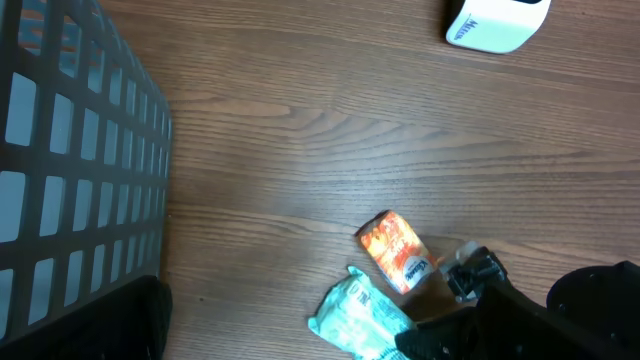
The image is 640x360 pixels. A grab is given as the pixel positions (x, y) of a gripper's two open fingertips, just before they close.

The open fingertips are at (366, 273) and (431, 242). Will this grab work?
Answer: Yes

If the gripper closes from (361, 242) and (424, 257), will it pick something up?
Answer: No

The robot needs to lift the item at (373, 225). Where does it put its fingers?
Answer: [[367, 270], [419, 229]]

